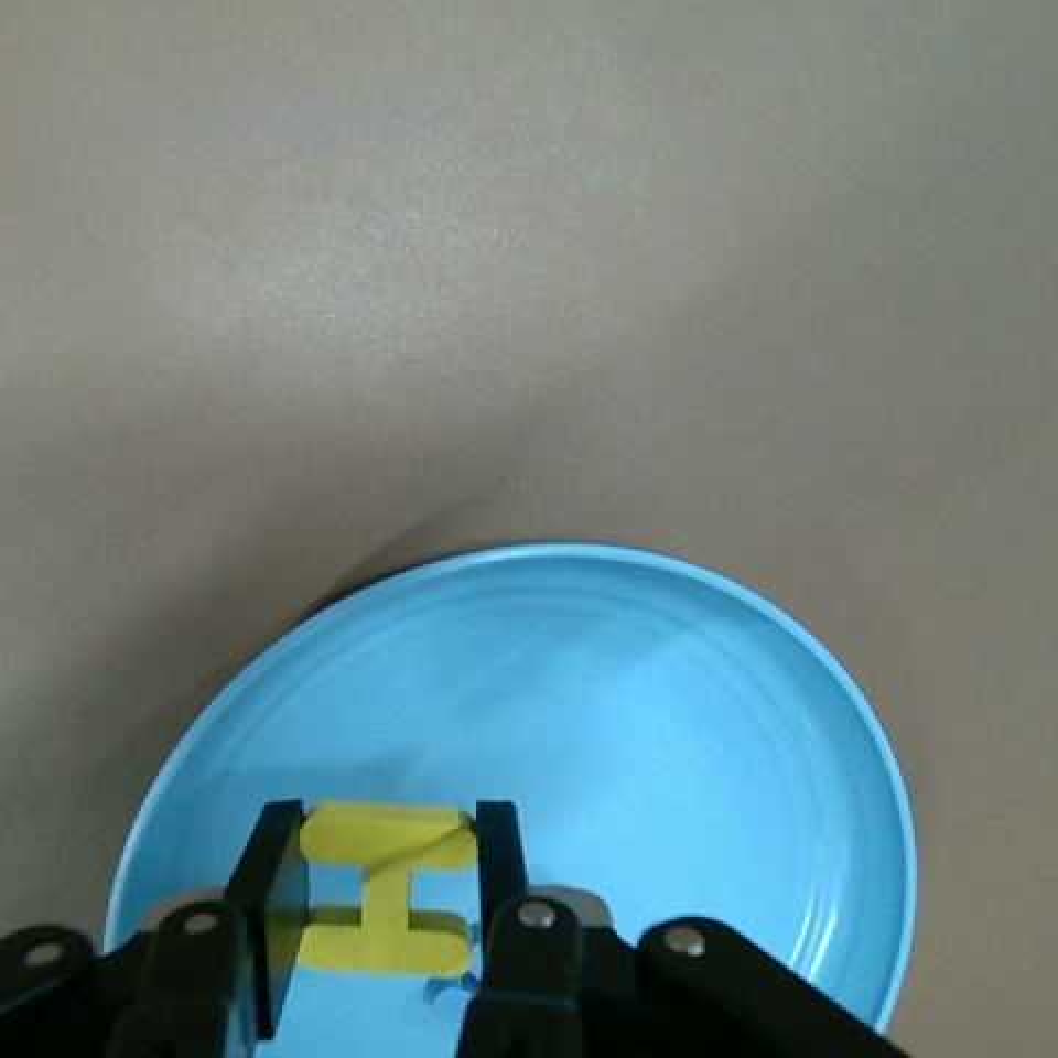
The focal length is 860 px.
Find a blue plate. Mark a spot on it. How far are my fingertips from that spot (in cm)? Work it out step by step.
Where the fingertips would meet: pixel (389, 842), depth ≈ 16.4 cm
Blue plate: pixel (693, 761), depth ≈ 22.2 cm
Ahead = object depth − fingertip depth = 22.2 − 16.4 = 5.8 cm
Right of the fingertips ≈ 7.6 cm
Down from the fingertips ≈ 0.0 cm
Total distance = √(ahead² + right² + down²) = √(5.8² + 7.6² + 0.0²) = 9.6 cm
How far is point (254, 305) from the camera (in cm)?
19.5
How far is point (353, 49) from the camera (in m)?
0.189
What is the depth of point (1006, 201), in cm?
21.8
